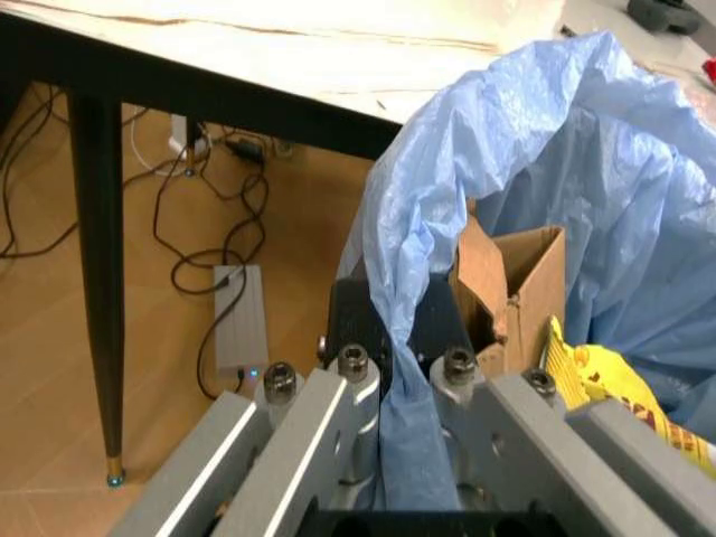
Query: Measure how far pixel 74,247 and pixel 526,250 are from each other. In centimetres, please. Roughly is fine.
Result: 117
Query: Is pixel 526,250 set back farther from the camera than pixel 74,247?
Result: No.
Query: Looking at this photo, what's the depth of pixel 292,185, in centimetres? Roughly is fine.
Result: 136
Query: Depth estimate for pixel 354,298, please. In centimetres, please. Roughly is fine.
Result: 12
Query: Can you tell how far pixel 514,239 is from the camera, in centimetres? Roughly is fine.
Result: 18
